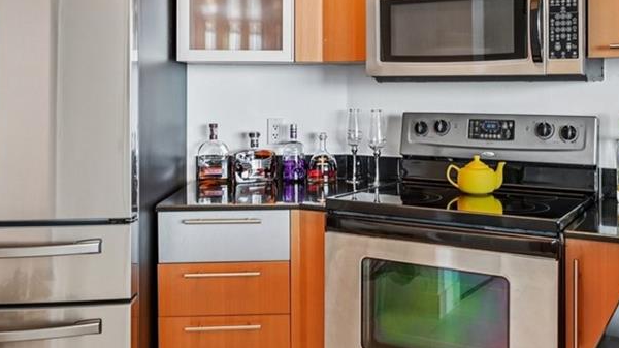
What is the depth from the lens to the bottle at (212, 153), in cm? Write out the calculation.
Opposite edges: (212, 122), (212, 191)
True size parallel to the image plane ≈ 29.5 cm
Size in pixels = 191 - 122 = 69 px
Focal length ≈ 640 px
Distance from the camera = focal length · true size / size in pixels = 640 · 29.5 / 69 = 273.6 cm
